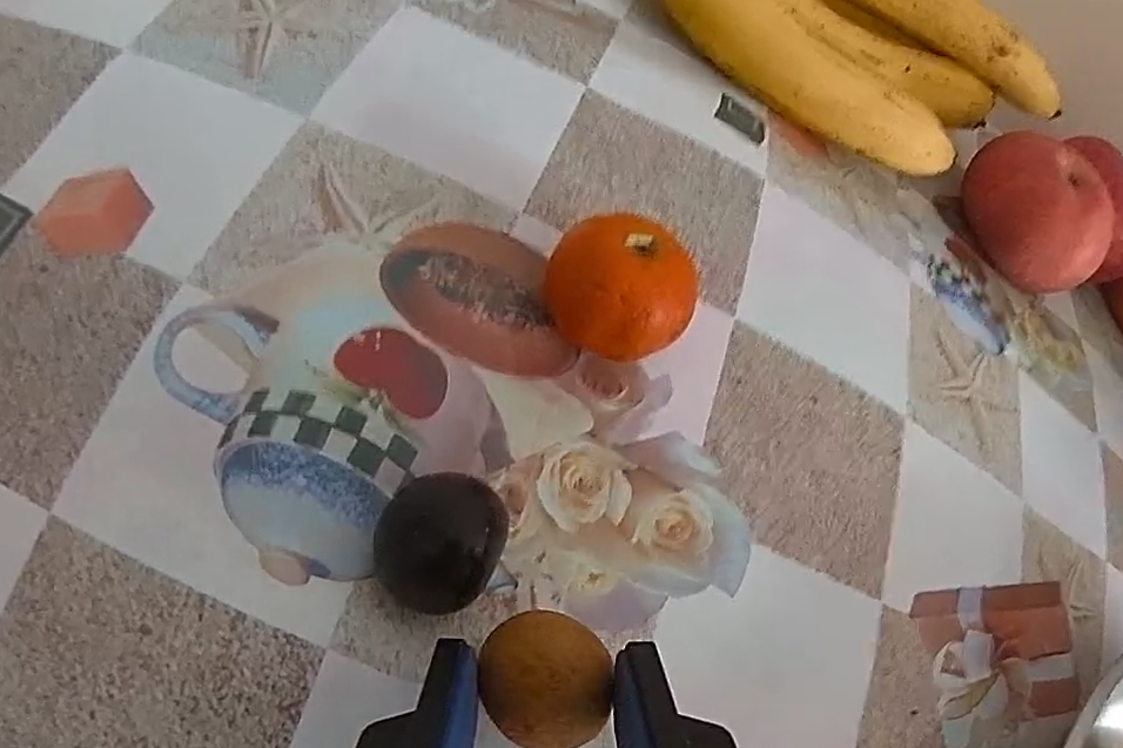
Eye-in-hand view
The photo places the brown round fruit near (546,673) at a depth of 0.124 m.
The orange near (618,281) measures 0.034 m across.
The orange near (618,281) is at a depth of 0.153 m.
